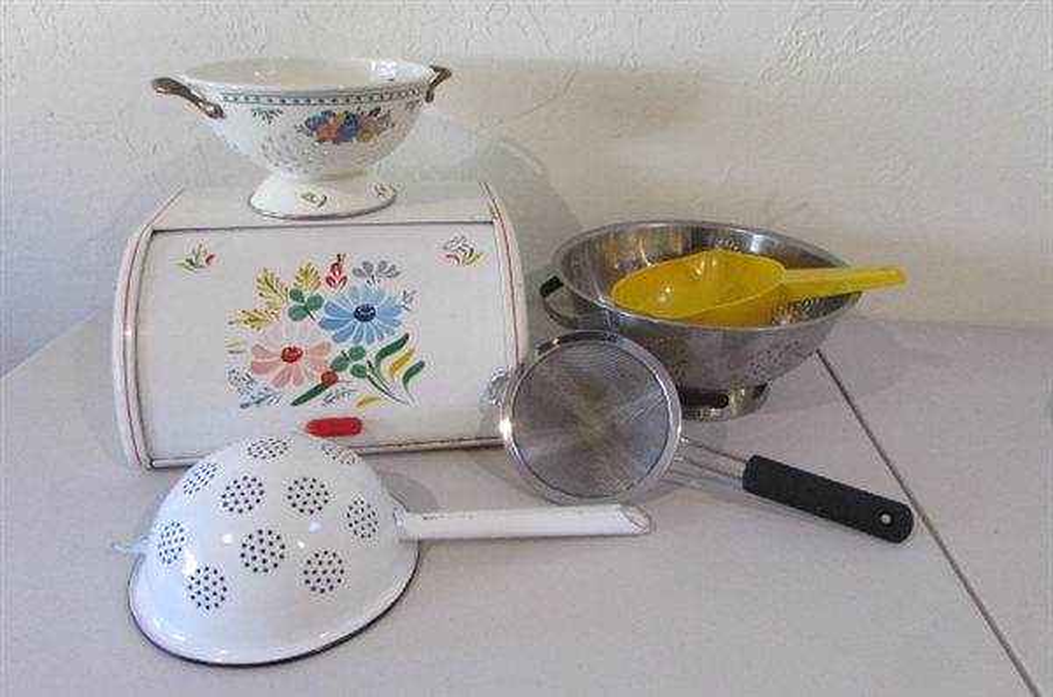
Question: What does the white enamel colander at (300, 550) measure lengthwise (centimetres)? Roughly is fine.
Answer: Around 36 centimetres

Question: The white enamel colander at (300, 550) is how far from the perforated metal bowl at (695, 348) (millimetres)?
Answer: Around 381 millimetres

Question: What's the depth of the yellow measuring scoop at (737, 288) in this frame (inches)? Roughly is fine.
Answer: Around 43 inches

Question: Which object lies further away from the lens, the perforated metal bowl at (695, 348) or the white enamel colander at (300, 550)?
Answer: The perforated metal bowl

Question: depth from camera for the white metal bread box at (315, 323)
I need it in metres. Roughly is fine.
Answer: Around 0.93 metres

